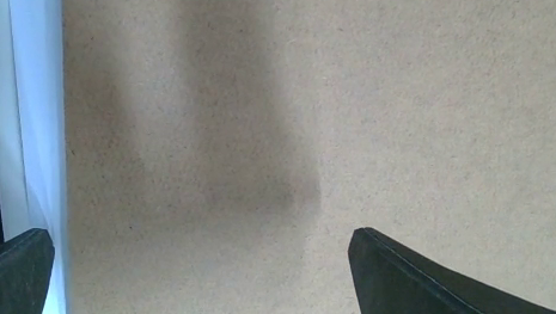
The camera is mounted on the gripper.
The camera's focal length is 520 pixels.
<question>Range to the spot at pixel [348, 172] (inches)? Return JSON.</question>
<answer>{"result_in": 7.0}</answer>
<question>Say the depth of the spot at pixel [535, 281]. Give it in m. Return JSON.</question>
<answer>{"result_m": 0.237}</answer>
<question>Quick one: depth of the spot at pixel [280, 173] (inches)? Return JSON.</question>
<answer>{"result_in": 6.6}</answer>
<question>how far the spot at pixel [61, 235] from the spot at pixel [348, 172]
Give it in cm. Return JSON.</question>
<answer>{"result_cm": 9.5}</answer>
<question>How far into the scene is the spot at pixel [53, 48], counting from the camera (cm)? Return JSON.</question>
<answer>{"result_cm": 13.0}</answer>
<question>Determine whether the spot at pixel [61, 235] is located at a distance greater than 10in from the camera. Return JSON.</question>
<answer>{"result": false}</answer>
